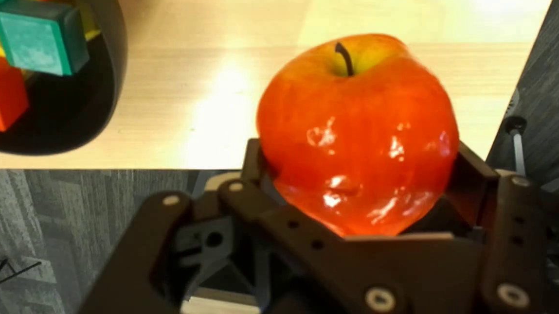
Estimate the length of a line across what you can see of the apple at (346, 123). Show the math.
Physical size ≈ 8.2 cm
Opposite edges: (288, 63), (430, 209)
Size in pixels = √((430 - 288)² + (209 - 63)²) = 204 px
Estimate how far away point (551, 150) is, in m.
1.15
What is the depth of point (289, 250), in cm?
8.6
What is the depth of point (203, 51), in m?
0.28
